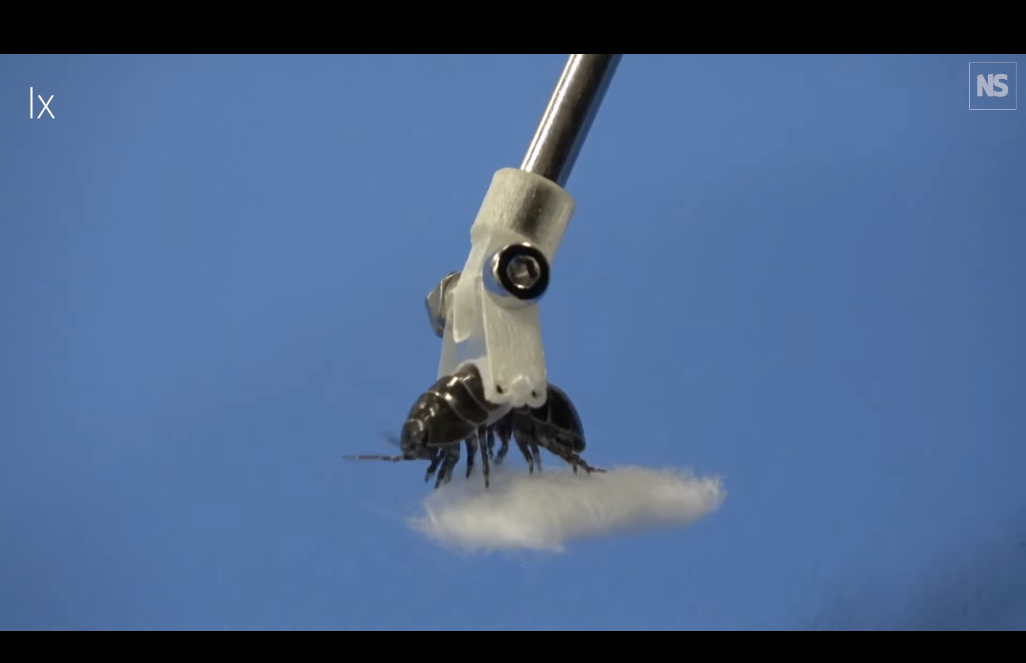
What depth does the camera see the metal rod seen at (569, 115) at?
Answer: It's 10.7 cm away.
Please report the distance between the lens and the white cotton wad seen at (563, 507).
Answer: Its depth is about 10.7 cm.
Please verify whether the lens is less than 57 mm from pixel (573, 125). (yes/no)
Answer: no
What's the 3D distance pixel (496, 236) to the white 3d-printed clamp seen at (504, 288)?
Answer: Just about 0.4 cm.
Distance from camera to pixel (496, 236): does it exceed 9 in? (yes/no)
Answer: no
